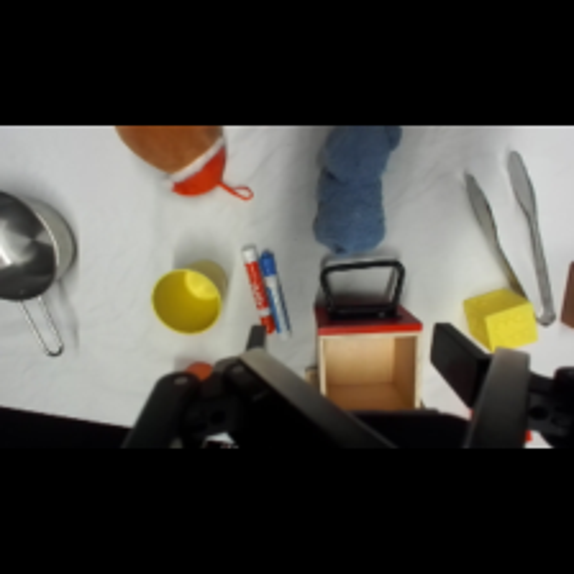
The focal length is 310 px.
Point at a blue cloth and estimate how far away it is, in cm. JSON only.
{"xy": [354, 185], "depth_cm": 33.4}
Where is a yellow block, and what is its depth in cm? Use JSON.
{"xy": [498, 316], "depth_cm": 38.1}
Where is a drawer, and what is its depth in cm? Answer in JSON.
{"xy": [367, 362], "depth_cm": 45.4}
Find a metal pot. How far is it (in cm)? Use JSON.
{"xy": [26, 249], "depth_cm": 42.0}
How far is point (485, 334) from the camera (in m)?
0.397
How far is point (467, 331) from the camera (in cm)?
44.6
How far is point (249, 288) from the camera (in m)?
0.431
